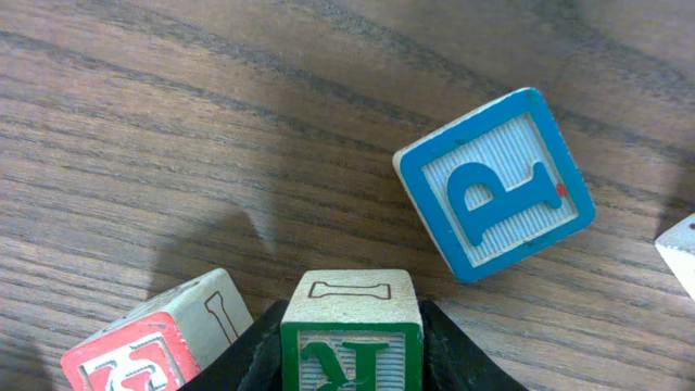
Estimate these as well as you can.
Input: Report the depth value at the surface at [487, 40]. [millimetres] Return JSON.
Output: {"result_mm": 93}
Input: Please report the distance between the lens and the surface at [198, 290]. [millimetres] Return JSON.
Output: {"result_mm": 88}
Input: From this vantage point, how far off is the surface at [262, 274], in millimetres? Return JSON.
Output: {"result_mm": 105}
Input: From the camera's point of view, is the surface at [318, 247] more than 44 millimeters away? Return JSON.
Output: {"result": true}
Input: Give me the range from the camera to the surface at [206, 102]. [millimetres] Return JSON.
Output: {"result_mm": 101}
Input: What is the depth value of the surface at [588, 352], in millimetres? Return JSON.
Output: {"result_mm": 101}
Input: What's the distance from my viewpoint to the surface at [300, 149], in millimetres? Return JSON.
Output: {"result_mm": 100}
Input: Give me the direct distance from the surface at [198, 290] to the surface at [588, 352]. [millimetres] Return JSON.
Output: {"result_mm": 110}
